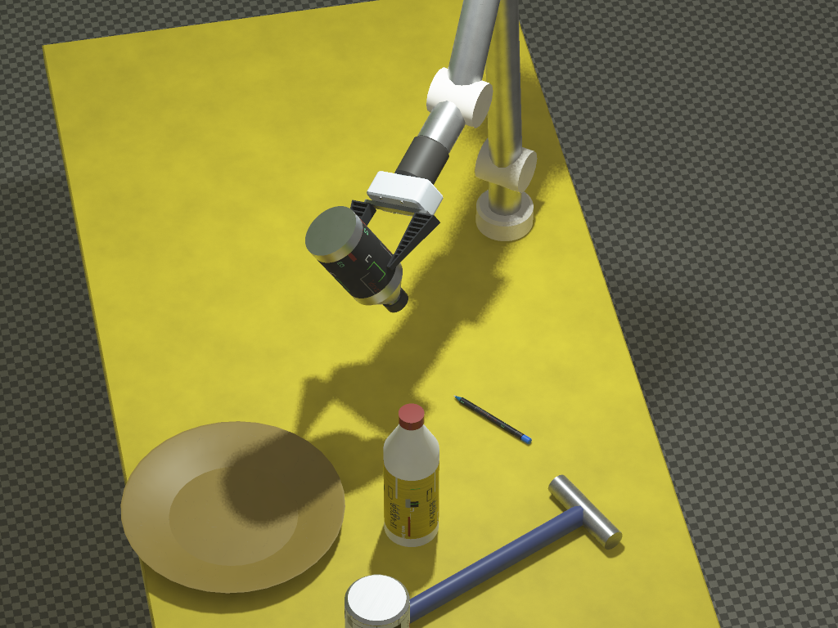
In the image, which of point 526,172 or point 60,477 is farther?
point 60,477

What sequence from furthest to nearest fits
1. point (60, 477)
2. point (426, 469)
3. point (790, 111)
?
point (790, 111) > point (60, 477) > point (426, 469)

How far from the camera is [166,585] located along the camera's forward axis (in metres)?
4.10

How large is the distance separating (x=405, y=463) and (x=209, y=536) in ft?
0.90

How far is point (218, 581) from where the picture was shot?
4.08 meters

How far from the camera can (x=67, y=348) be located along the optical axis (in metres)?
5.47

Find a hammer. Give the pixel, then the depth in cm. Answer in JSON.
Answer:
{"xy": [523, 547], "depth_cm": 410.8}

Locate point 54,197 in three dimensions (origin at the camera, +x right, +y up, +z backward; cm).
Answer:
(-59.4, 19.0, -569.5)

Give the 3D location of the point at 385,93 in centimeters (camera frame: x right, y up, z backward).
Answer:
(-4.4, 29.5, -467.6)

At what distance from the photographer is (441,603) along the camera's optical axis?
4.06m

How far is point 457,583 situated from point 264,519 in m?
0.26

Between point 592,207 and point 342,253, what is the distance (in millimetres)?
1720

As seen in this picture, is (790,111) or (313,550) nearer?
(313,550)

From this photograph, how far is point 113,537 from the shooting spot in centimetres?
520.4

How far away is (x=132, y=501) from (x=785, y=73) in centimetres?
208.6

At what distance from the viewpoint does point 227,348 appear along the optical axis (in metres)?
4.36

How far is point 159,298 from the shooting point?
4.42 m

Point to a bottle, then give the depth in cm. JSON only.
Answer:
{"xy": [411, 480], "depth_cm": 405.0}

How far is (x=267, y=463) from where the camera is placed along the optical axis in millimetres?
4218
